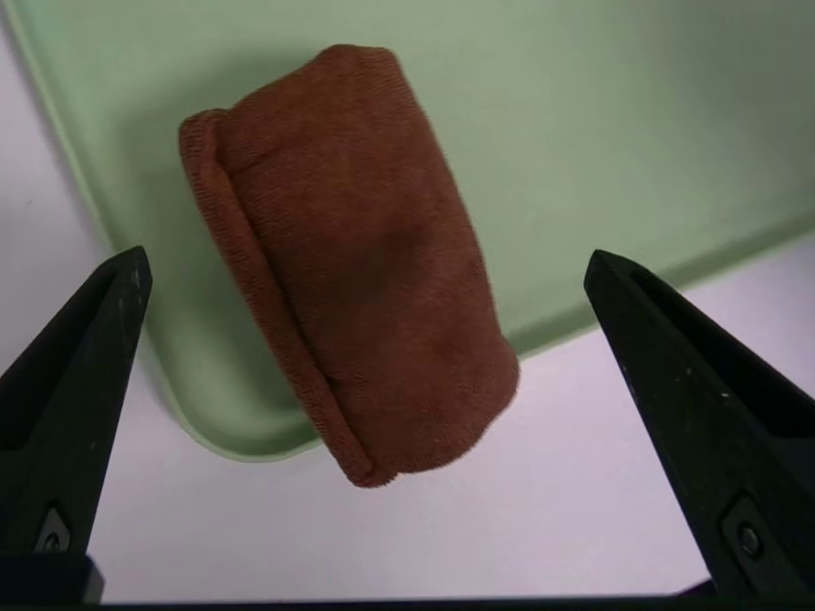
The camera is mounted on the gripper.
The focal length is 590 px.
[INFO] object width the reddish-brown terry cloth: 2.8 in
[INFO] length estimate for the reddish-brown terry cloth: 4.7 in
[INFO] the reddish-brown terry cloth range from camera: 6.3 in
